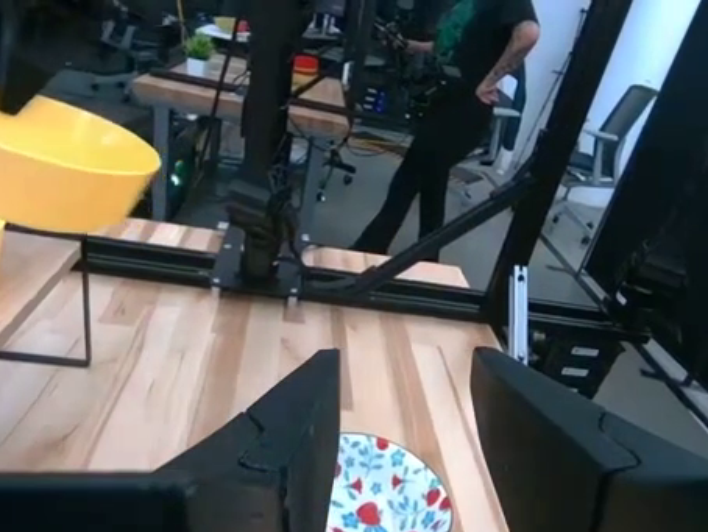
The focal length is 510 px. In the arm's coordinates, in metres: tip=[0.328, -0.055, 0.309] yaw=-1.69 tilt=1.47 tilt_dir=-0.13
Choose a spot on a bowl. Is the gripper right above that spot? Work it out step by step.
Bowl: at (44, 166)
Spot straight below the gripper: below the picture
Gap right in the picture ≈ -0.174 m
Gap up in the picture ≈ 0.164 m
Picture right, in the arm's axes = (cos(yaw), sin(yaw)) = (cos(-1.69), sin(-1.69)) = (-0.119, -0.993)
Picture up, in the arm's axes = (-sin(yaw), cos(yaw)) = (0.993, -0.119)
Move = gap right * picture right + gap up * picture up = -0.174 * (-0.119, -0.993) + 0.164 * (0.993, -0.119) = (0.184, 0.153) m
Goal = tip + move = (0.328, -0.055) + (0.184, 0.153) = (0.512, 0.098) m
Length of the move = sqrt(0.184^2 + 0.153^2) = 0.239 m
Lined up (within 0.02 m)? 0.239 >= 0.02, so no
